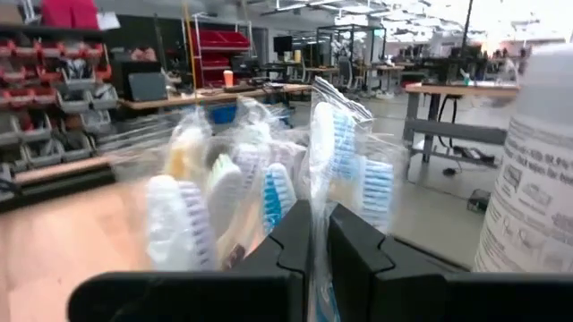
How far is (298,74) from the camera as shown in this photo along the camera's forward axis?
518.8 cm

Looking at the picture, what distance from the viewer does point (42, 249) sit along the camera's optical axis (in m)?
0.334

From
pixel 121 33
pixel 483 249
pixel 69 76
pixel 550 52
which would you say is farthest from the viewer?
pixel 121 33

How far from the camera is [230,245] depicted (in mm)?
117

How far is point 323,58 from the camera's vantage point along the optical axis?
5.551 metres

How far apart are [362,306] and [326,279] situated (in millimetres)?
28

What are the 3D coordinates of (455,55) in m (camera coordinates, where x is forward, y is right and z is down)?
(2.463, 1.443, -0.916)

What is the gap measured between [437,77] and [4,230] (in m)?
2.768

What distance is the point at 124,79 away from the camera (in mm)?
1872

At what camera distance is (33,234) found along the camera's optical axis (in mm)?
361

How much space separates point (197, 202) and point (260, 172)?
0.027 metres

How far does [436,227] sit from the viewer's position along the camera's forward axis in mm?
1890

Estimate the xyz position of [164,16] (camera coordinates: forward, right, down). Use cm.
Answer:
(422.4, -182.5, -215.2)

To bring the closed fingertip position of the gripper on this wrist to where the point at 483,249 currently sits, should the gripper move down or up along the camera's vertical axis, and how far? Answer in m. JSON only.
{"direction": "down", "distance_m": 0.029}

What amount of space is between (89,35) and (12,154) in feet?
2.606

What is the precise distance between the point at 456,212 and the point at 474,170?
991mm

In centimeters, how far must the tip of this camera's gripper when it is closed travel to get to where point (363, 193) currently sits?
2.1

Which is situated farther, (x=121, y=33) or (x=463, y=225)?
(x=121, y=33)

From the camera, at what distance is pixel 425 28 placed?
4866 millimetres

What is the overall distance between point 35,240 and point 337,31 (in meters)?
5.772

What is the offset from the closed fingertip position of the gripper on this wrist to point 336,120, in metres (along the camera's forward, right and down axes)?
(0.005, 0.009, -0.035)

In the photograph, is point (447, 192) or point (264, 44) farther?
point (264, 44)

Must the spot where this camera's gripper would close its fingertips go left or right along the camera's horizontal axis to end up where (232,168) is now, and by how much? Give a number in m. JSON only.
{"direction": "left", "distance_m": 0.033}

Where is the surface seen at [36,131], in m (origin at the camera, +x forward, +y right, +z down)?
(1.592, -1.405, -0.168)

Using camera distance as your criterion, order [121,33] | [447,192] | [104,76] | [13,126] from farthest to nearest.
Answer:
[121,33] > [447,192] > [104,76] > [13,126]

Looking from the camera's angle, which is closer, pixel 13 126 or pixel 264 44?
pixel 13 126

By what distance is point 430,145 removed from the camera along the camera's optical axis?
269.7cm
